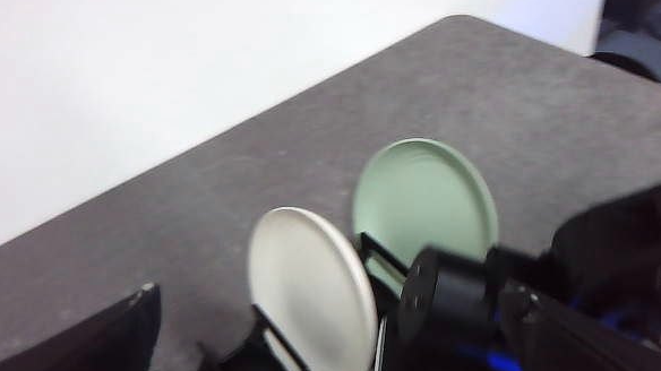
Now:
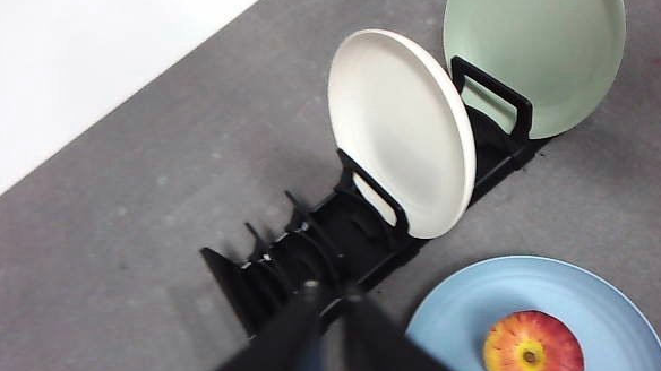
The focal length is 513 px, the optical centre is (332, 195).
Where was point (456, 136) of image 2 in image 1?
[361, 307]
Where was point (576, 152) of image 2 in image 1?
hidden
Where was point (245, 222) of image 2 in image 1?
[152, 370]
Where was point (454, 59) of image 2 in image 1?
[363, 233]
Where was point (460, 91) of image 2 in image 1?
[365, 262]
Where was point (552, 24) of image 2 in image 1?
[442, 218]
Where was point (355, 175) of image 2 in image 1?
[267, 330]
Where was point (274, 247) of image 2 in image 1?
out of view
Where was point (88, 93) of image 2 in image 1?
[1, 216]
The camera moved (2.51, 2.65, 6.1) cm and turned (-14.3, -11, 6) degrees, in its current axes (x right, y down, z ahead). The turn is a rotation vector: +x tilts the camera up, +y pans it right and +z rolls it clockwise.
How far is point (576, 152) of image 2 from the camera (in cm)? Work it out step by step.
Same point in image 1: hidden, so can't triangulate
Depth ≈ 52.5 cm
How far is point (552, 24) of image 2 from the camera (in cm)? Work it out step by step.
Same point in image 1: (442, 218)
Lens distortion: small
With the camera's turn undone = (442, 218) rotated by (14.3, 11, -6) degrees = (550, 67)
Shift in y = 67 − 24 = 43 px
Pixels from centre = 67 − 195 = -128 px
Depth = (focal length × move down − pixels from centre × move ahead) / shift = (513 × 2.65 − (-128) × 6.1) / 43 = (1359.45 − (-780.8)) / 43 = 2140.25 / 43 = 49.8 cm
